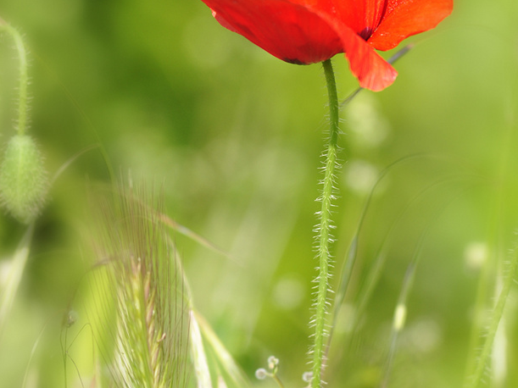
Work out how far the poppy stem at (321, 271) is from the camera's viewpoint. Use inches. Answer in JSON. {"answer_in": 11}
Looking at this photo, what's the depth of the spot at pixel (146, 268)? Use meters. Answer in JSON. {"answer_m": 0.30}
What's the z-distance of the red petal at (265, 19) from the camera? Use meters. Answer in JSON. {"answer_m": 0.28}
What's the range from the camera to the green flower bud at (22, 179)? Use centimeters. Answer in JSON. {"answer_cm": 32}
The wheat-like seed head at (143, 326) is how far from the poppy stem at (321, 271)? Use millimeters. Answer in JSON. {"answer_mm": 46}
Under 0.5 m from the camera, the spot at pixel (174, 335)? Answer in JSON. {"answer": true}
